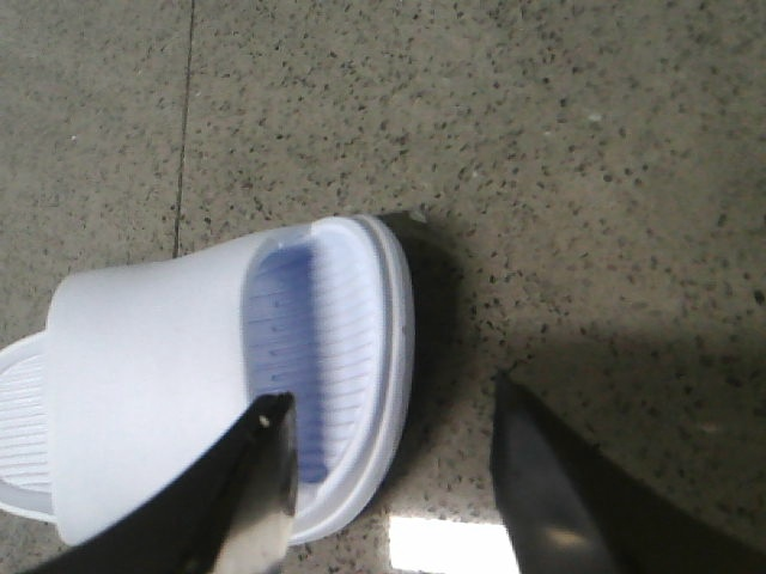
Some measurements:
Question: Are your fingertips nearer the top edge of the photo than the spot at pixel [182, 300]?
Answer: no

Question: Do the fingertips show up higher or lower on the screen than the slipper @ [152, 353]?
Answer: lower

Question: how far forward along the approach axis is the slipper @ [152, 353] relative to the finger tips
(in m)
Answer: 0.064

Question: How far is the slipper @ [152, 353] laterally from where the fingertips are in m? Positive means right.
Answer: -0.073

